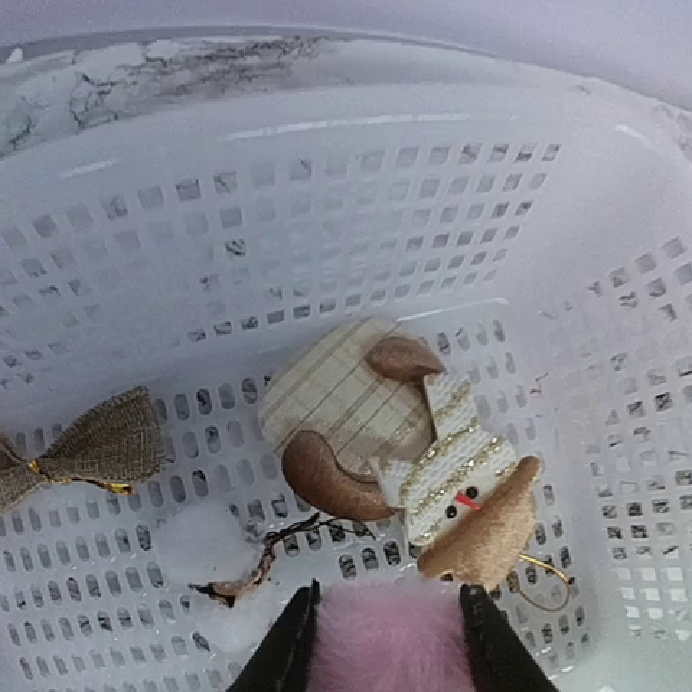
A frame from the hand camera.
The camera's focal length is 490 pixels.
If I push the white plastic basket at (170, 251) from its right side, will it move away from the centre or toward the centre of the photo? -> away from the centre
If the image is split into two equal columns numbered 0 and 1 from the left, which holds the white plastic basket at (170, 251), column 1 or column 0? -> column 0
